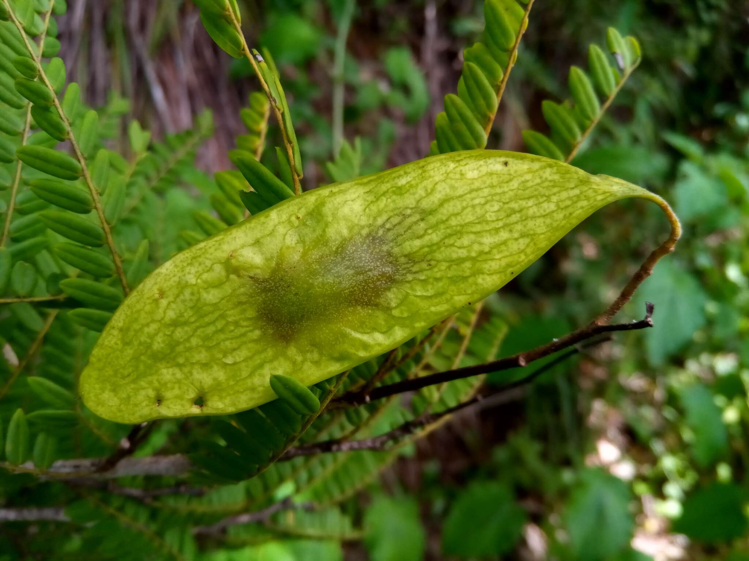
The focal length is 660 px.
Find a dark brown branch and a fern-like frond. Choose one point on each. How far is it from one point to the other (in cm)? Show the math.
Dark brown branch: pixel (493, 365), depth ~ 9.6 cm
Fern-like frond: pixel (586, 98), depth ~ 11.4 cm
Difference across the image ~ 4.8 cm
Depth difference = 11.4 - 9.6 = 1.8 cm
Distance = sqrt(difference across the image**2 + depth difference**2) = sqrt(4.8**2 + 1.8**2) = 5.1 cm
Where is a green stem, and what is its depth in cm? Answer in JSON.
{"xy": [270, 99], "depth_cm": 9.0}
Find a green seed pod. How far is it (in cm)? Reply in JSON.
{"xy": [331, 281], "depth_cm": 9.6}
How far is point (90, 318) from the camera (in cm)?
9.8
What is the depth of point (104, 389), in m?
0.092
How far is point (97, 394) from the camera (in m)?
0.092
